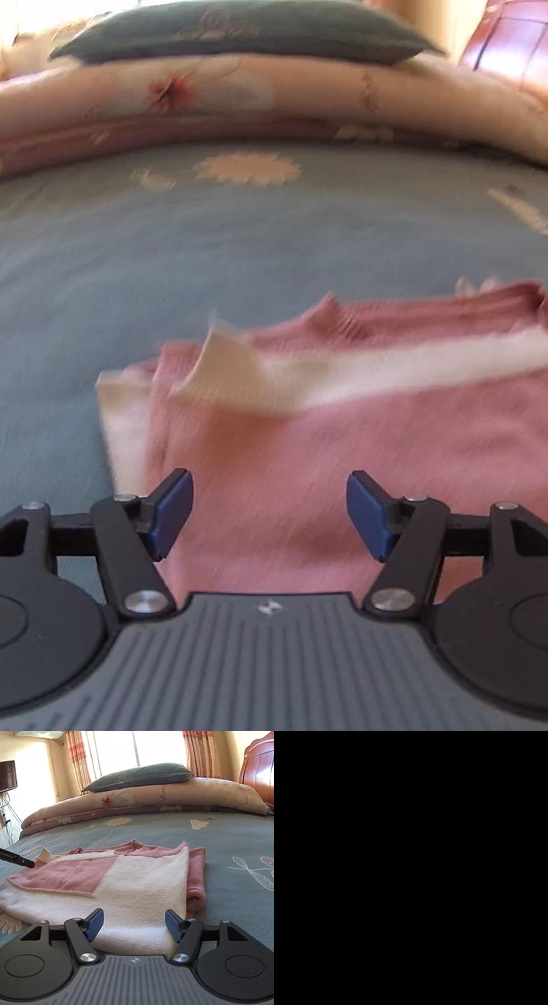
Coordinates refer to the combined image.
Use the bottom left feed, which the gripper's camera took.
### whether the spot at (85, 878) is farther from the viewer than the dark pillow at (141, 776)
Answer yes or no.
no

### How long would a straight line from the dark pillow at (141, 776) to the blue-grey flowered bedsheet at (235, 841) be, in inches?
About 27.0 in.

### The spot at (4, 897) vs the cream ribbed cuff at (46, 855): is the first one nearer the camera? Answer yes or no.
yes

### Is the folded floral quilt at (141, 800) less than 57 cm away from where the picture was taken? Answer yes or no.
no

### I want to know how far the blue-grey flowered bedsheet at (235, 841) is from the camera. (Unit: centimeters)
Roughly 36.5 cm from the viewpoint.

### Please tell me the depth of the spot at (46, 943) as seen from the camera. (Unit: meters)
The camera is 0.061 m from the spot at (46, 943).

